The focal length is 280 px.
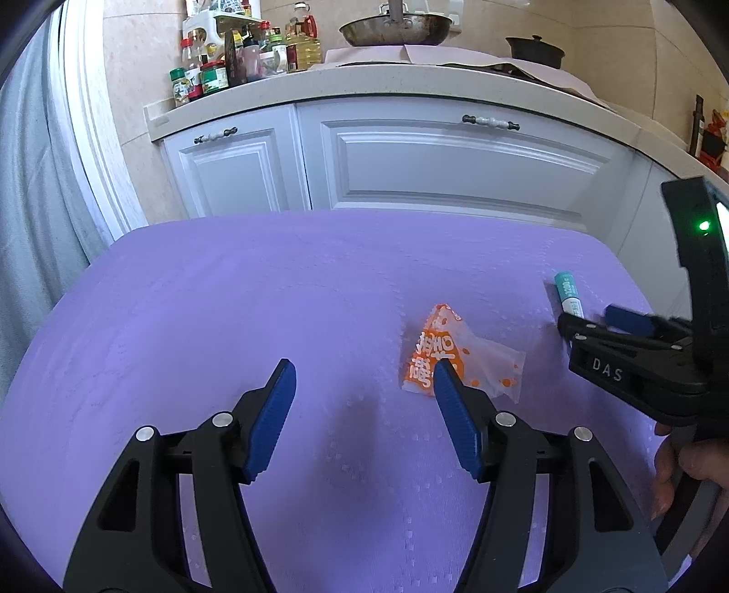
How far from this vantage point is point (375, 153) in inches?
20.91

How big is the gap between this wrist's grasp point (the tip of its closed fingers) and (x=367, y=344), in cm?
5.1

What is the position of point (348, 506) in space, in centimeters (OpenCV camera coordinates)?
(-0.9, 10.3, 10.9)

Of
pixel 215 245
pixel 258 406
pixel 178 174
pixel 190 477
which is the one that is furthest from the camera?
pixel 178 174

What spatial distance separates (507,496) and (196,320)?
0.234 m

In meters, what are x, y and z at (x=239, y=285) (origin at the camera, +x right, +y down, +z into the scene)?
(-0.111, -0.008, 0.229)

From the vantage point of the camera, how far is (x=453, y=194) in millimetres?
569

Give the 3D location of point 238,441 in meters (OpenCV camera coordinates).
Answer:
(-0.038, 0.043, 0.069)

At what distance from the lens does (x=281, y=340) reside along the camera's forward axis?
18.6 cm

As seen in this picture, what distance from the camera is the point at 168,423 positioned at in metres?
0.137

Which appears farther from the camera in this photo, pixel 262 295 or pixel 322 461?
pixel 262 295

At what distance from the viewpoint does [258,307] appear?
210mm

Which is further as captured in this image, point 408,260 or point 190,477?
point 408,260

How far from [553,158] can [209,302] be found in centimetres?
66.5

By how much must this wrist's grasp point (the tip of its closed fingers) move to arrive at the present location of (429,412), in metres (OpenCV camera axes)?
(0.036, 0.031, 0.014)

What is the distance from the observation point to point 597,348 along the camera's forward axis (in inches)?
4.06

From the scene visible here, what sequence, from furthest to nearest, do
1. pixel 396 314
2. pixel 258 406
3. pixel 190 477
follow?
pixel 396 314 → pixel 190 477 → pixel 258 406

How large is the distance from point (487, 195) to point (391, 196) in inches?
8.54

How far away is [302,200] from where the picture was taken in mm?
623

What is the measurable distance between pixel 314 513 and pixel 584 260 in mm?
325

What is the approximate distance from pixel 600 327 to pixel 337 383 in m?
0.165

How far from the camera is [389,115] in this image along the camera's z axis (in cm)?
46.4

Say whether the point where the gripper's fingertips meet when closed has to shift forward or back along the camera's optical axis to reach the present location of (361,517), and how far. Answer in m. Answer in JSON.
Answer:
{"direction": "back", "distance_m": 0.026}

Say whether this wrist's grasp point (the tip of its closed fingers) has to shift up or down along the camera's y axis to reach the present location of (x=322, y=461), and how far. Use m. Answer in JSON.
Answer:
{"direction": "down", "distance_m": 0.052}

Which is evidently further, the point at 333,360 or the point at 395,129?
the point at 395,129

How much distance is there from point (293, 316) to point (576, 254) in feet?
0.953

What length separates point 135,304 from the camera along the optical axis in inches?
8.62
